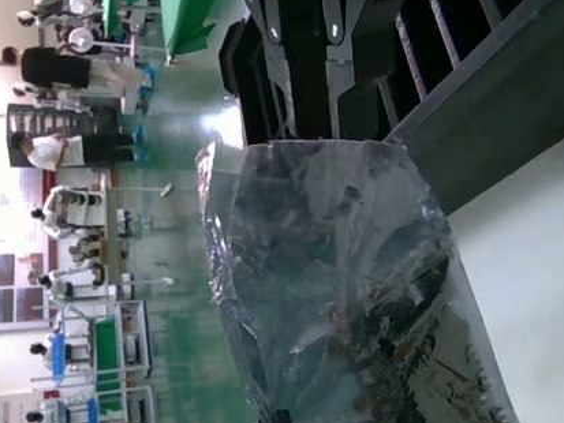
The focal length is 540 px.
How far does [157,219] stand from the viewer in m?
6.241

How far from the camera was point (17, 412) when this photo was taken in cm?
705.0

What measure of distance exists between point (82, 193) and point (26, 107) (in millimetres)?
4207

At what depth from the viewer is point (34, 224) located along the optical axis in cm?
821.6

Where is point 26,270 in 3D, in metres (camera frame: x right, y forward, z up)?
(-3.888, 7.909, -0.903)

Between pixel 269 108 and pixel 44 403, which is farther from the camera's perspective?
pixel 44 403

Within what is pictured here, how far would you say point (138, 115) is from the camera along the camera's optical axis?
7.334m

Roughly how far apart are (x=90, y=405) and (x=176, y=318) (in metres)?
2.131

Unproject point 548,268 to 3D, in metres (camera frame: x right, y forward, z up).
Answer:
(0.223, 0.458, -0.048)

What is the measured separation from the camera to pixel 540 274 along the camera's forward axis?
0.465 m

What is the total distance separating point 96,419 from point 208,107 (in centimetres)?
434.4

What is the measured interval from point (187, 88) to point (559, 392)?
15.547 feet

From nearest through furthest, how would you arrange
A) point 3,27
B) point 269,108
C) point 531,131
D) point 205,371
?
point 531,131, point 269,108, point 205,371, point 3,27

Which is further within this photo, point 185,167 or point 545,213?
point 185,167

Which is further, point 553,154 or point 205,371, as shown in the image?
point 205,371

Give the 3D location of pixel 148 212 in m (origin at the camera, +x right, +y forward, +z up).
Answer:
(-1.711, 6.776, -0.011)

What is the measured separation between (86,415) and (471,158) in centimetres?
720.2

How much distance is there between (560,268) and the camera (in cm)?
44.8

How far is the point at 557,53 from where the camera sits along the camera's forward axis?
13.60 inches

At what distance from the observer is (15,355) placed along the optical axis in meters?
7.388

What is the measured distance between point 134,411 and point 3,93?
5.536m

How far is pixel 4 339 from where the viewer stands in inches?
292.53

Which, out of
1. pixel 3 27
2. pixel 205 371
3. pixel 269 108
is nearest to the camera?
pixel 269 108
